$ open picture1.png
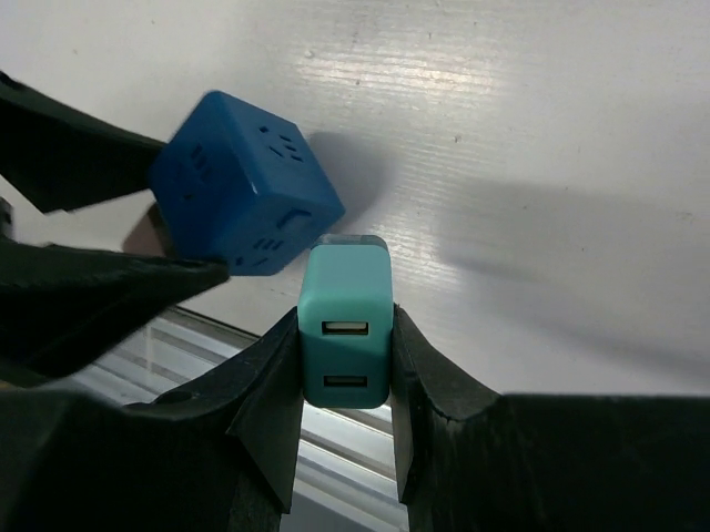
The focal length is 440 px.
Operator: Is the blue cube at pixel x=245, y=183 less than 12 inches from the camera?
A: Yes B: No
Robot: A
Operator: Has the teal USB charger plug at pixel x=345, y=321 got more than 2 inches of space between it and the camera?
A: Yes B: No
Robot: A
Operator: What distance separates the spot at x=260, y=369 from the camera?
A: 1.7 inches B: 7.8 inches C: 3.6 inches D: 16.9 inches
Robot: C
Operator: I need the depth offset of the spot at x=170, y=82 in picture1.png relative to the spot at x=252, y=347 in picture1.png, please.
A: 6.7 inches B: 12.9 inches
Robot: A
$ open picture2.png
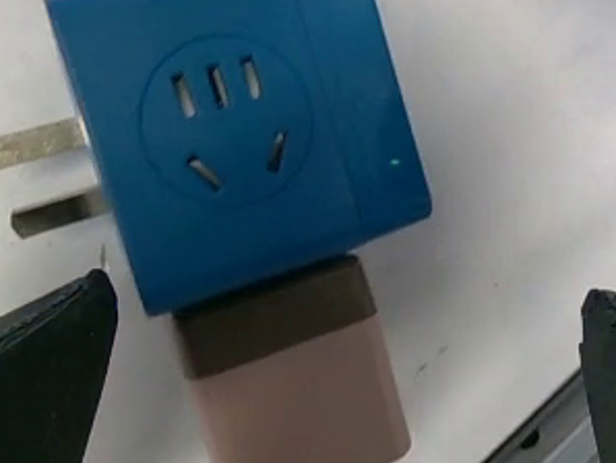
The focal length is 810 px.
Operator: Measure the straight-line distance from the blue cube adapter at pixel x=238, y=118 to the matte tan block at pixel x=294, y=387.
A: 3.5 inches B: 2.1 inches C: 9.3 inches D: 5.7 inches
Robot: B
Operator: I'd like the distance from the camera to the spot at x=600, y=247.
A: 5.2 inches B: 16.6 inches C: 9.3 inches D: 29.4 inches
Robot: C
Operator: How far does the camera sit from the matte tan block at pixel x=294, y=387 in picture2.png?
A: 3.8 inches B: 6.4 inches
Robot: B
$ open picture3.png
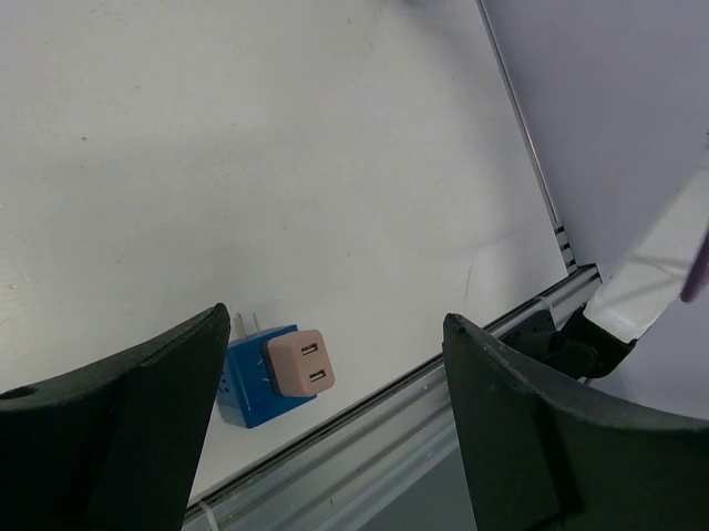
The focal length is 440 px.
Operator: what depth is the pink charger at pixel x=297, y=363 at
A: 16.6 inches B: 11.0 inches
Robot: B
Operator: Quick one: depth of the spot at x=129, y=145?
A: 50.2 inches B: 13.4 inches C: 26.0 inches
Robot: B
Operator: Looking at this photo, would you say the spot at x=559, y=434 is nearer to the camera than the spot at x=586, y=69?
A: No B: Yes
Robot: B
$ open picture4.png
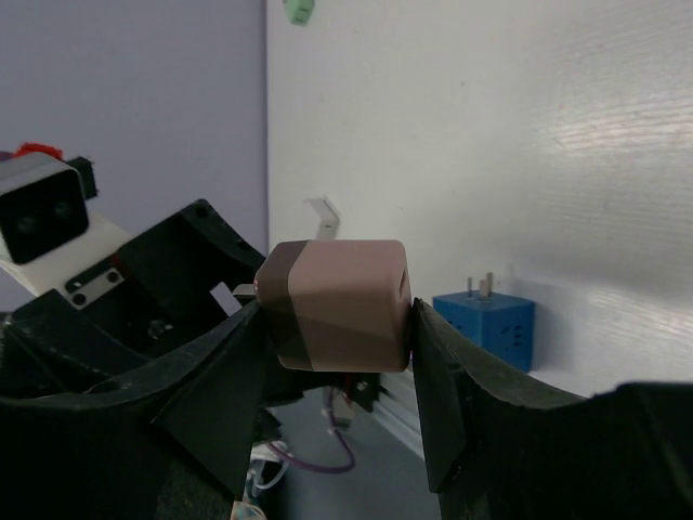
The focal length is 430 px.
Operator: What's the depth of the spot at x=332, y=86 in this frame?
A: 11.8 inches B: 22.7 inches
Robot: B
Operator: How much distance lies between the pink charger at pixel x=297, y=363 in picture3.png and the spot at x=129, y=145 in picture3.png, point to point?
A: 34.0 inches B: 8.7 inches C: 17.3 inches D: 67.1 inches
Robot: B
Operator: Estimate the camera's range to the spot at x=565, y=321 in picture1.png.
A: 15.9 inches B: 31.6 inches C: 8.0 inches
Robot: C
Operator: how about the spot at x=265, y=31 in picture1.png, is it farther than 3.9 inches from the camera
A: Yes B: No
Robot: A
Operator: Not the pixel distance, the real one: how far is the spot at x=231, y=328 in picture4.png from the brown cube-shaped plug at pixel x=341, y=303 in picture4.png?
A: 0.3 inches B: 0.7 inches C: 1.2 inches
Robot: C
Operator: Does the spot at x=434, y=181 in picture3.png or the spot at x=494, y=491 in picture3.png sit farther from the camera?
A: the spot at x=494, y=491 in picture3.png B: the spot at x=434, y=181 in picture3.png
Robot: B
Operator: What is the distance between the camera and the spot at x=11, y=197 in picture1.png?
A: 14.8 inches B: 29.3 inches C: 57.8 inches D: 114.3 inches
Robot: A
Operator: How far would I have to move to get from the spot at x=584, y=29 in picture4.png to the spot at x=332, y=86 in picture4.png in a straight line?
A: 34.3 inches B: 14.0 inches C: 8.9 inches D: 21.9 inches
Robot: B
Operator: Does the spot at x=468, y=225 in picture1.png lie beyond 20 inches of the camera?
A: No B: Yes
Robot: A
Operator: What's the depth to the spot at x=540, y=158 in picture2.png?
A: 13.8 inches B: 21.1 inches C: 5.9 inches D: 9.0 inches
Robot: D
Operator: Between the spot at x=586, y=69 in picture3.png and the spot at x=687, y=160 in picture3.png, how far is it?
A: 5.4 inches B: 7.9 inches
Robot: B
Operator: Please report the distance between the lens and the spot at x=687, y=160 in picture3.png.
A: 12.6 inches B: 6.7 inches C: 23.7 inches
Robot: C
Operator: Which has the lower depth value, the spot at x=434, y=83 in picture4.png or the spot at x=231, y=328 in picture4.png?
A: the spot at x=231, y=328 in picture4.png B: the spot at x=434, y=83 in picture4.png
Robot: A
